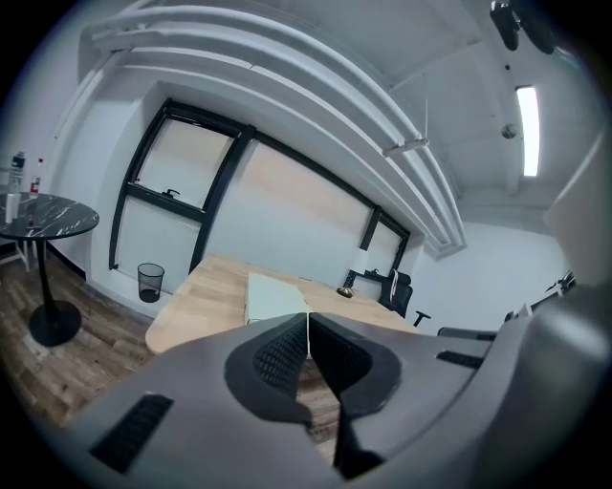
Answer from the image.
Input: Please report the distance between the lens and the folder @ x=273, y=295. Measure in metres. Tell me briefly.
Output: The folder @ x=273, y=295 sits about 0.49 metres away.
Input: Hey, which is nearer the camera, the spot at pixel x=233, y=246 or the spot at pixel x=407, y=209? Tell me briefly.
Output: the spot at pixel x=233, y=246
Input: In this image, which is closer: the spot at pixel x=375, y=182 or the spot at pixel x=398, y=246? Tell me briefly.
Output: That's the spot at pixel x=375, y=182.
Input: What is the Euclidean distance between the folder @ x=273, y=295 and the spot at pixel x=322, y=160? Measure in metres. Tell me briefly.
Output: About 1.23 metres apart.
Input: What is the distance between the camera and the spot at pixel x=334, y=168? Measure in metres. Tell me briefly.
Output: The depth is 1.28 metres.
Input: The spot at pixel x=233, y=246 from the spot at pixel x=398, y=246, distance? Measure in metres. Tell me briefly.
Output: Somewhere around 2.23 metres.
Input: the camera and the spot at pixel x=322, y=160 less than 2 metres apart?
Output: Yes.
Input: Compute the depth of the spot at pixel x=207, y=126 in camera coordinates. Measure in metres. Tell me briefly.
Output: Depth: 0.87 metres.
